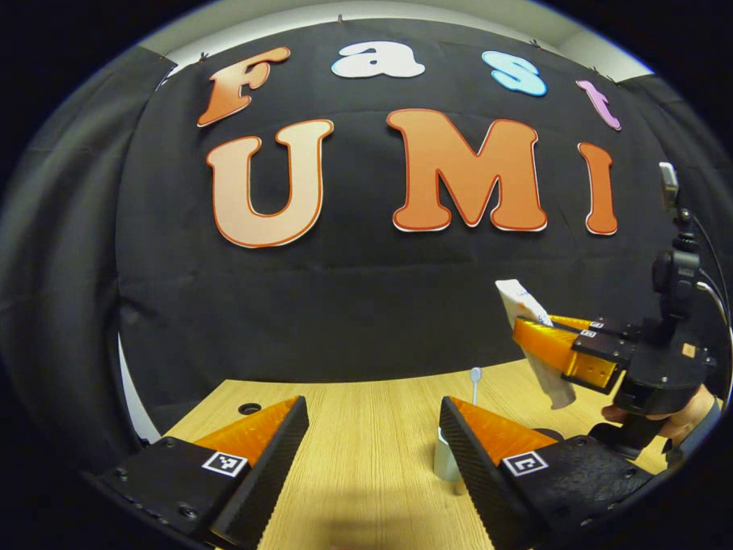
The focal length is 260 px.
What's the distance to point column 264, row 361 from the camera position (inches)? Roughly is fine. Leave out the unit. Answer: 24
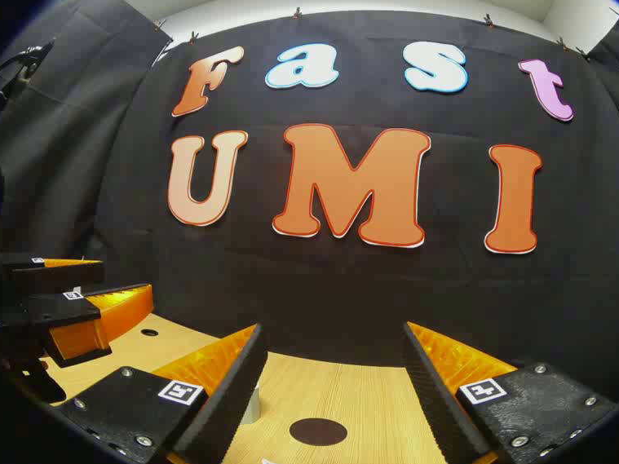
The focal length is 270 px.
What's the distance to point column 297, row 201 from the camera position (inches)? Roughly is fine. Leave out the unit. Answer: 23
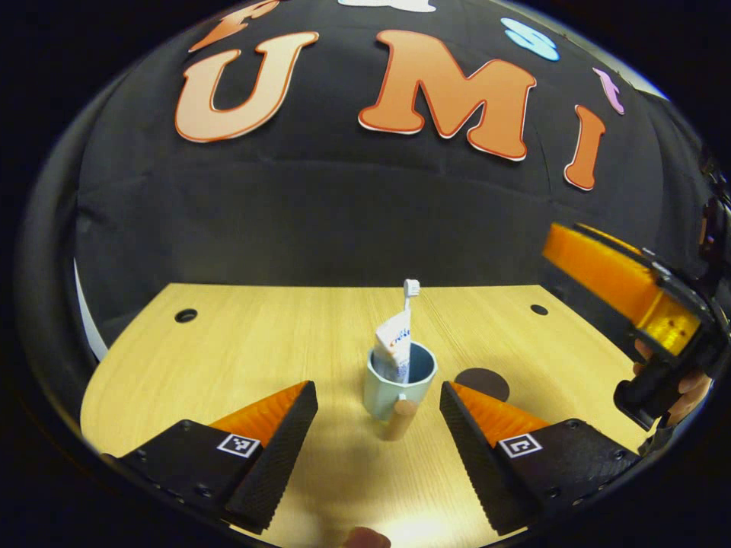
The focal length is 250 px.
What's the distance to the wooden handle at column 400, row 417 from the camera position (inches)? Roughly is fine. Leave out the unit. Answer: 8
